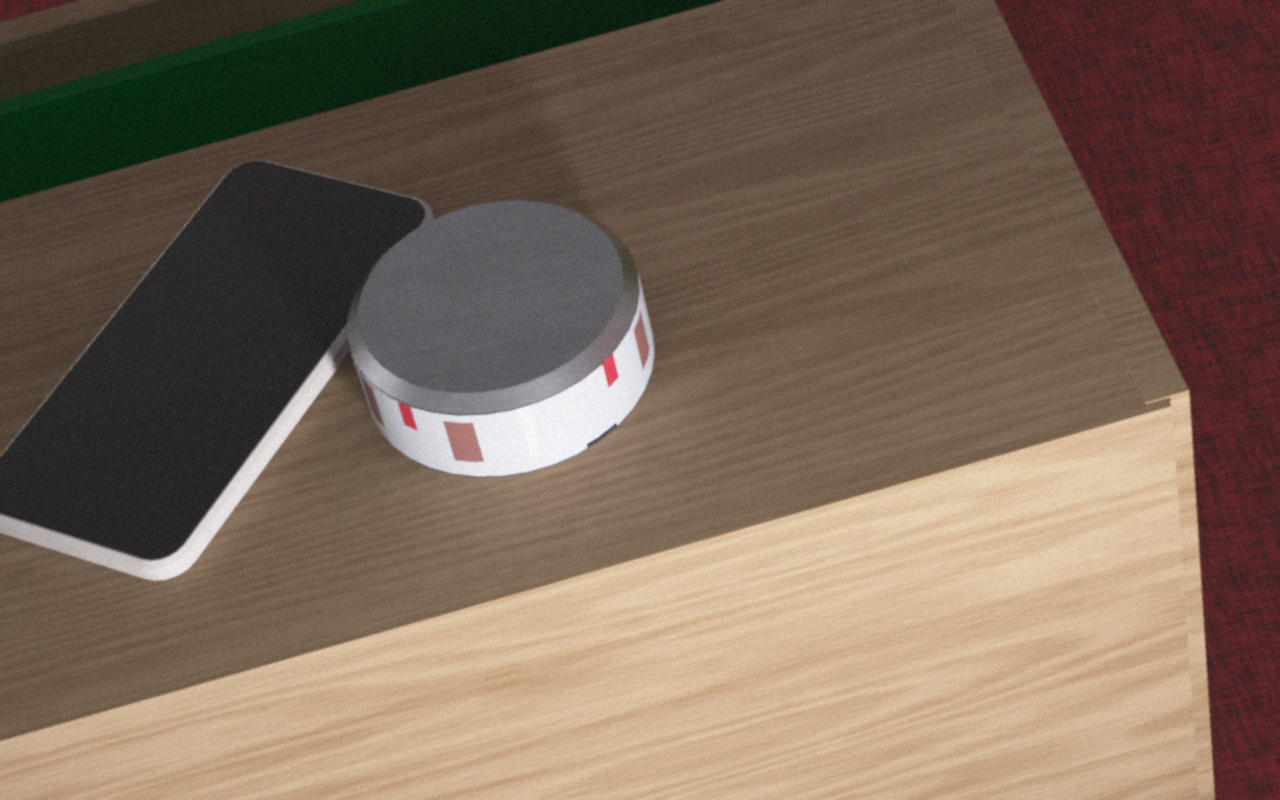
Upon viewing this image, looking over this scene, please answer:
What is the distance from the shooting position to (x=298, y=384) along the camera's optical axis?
3.145 ft

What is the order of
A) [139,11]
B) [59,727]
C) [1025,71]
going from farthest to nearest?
[139,11] > [1025,71] > [59,727]

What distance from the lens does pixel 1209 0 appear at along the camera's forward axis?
3284mm

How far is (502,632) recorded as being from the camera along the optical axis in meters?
0.91

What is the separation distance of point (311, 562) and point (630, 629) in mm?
92

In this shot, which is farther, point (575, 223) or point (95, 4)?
point (95, 4)

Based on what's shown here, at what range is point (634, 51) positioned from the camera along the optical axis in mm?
1049

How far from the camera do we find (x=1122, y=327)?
36.64 inches

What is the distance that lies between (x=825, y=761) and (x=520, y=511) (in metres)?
0.13

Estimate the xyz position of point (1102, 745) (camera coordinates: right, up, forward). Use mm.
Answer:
(142, -106, 1008)

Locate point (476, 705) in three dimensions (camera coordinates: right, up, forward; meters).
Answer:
(-0.046, -0.087, 0.929)

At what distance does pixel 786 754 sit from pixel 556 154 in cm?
20.0

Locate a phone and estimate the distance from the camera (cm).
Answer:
[200, 371], 96.9 cm

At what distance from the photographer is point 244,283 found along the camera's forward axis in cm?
99.2

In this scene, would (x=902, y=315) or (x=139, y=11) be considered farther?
(x=139, y=11)

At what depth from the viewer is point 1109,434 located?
910mm

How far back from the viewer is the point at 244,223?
1.01 metres

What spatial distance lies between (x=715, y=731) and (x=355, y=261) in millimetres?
179
